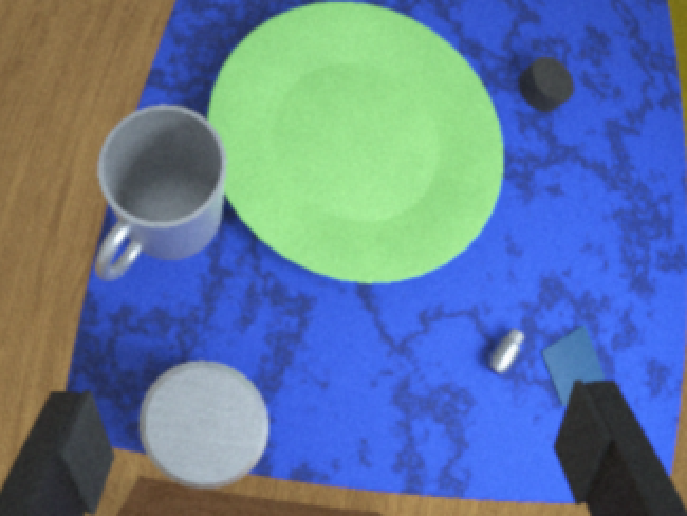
(1) Can you measure the tile @ (x=571, y=362) to the plug @ (x=504, y=352), in m? Roughly is fine. Return JSON.
Solution: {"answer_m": 0.09}
(2) What's the z-distance of the point at (x=451, y=263) from the camera, in m? Roughly is fine. Return JSON.
Solution: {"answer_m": 0.47}
(3) Depth estimate for the tile @ (x=571, y=362), please. [m] Roughly is fine. Return JSON.
Solution: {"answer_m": 0.48}
